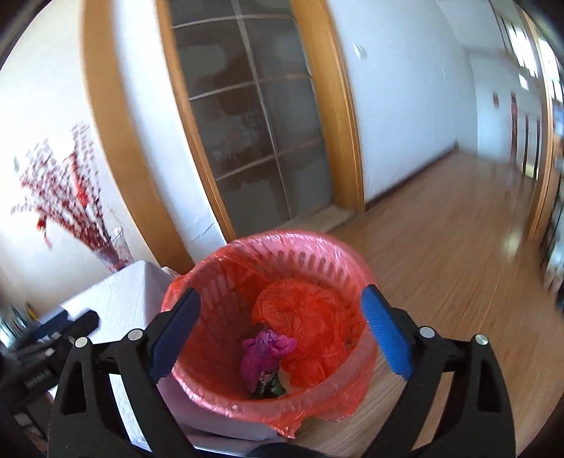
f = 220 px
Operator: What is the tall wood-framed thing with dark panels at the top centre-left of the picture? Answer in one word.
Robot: Door
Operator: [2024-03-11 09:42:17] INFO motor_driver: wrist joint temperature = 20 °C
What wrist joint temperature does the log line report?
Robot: The log line reports a wrist joint temperature of 20 °C.
Operator: ok so the surface at (184, 93) and the surface at (378, 183), which one is further away from the camera in this shot
Answer in a sentence.
Robot: Between the surface at (184, 93) and the surface at (378, 183), the greater distance from the camera belongs to the surface at (378, 183).
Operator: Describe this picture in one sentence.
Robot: A tilted view of a room shows a red mesh-like basket with a few small items inside, held between two black gripper fingers with blue pads, with a brown floor, white walls and a wood-framed door behind.
Operator: Is the red-lined wastebasket @ (303, 243) nearer than 0.2 metres to the camera or not?
Robot: No.
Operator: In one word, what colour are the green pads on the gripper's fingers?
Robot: Blue
